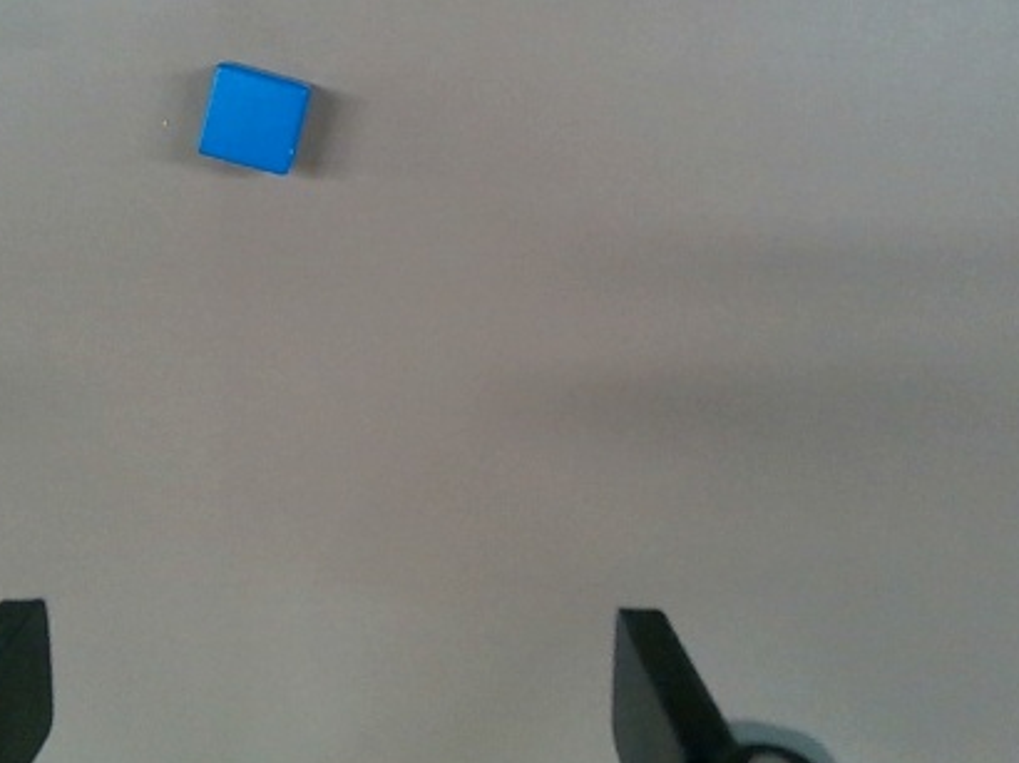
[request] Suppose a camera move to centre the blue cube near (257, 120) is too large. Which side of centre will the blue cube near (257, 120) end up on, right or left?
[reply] right
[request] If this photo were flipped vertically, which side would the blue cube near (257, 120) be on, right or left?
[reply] left
